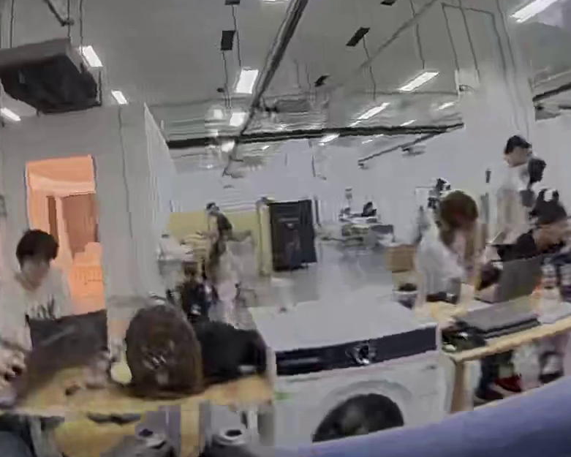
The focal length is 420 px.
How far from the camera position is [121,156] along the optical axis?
574.2cm

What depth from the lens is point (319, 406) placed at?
127.0cm

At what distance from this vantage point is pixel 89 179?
559.6 cm

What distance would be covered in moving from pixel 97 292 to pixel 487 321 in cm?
538.7

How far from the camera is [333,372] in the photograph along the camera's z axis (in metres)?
1.273

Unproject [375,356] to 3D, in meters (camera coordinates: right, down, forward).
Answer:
(0.301, 0.405, 1.303)

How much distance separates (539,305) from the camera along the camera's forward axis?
1692 millimetres

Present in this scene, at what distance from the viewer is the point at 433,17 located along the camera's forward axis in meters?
6.573

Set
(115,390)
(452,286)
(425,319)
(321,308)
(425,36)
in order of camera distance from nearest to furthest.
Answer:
(115,390) → (425,319) → (321,308) → (452,286) → (425,36)

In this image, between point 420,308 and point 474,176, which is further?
point 474,176

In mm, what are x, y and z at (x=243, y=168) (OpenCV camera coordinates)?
(-806, -1167, 8042)

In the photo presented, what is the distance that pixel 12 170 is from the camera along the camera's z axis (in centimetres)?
518.1

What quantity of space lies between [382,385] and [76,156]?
562.7cm

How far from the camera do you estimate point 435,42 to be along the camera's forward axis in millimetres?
6765

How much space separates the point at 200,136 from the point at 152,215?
2.500m

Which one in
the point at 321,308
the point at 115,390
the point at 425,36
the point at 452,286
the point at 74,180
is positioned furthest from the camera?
the point at 425,36

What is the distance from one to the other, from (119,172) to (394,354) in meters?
5.355

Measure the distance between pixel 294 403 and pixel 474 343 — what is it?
2.235 ft

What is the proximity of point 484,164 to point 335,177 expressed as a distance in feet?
9.572

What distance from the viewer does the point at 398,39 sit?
748.6 centimetres

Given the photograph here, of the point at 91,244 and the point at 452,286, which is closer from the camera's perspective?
the point at 452,286

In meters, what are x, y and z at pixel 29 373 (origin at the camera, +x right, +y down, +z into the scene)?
(-0.730, 0.439, 1.013)

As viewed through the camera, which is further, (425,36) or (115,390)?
(425,36)
